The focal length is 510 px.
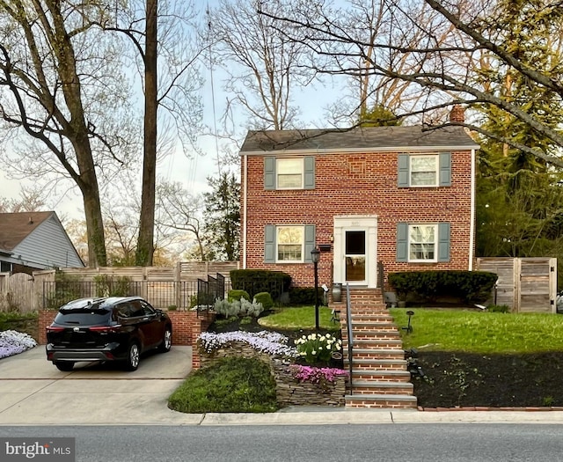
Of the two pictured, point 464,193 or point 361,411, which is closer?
point 361,411

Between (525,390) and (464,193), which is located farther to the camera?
(464,193)

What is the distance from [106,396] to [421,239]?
12094 mm

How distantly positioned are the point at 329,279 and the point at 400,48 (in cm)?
943

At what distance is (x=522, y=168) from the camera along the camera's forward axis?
23297 millimetres

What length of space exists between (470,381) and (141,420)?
5810mm

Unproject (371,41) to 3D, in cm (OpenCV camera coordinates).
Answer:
(189, -397, 1066)

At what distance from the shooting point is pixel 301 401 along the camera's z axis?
8914 mm

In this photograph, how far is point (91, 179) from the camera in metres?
23.1

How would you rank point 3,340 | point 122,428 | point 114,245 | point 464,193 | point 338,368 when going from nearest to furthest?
point 122,428 → point 338,368 → point 3,340 → point 464,193 → point 114,245

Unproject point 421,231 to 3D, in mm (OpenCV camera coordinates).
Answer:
(4957, 31, 17938)

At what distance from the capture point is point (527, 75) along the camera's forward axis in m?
9.41

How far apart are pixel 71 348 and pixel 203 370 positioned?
9.10 feet

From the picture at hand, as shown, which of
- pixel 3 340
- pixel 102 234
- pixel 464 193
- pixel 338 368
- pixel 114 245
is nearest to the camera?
pixel 338 368

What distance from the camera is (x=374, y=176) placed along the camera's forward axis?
59.5 feet

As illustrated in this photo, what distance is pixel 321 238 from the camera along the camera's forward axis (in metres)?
18.1

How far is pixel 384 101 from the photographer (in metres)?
25.5

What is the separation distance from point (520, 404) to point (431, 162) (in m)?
11.0

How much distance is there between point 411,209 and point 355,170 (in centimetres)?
239

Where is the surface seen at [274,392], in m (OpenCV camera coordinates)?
(-0.12, 2.86, 8.96)

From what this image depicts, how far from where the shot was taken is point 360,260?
17859 mm

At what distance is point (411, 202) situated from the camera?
707 inches

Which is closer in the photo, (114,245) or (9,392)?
(9,392)
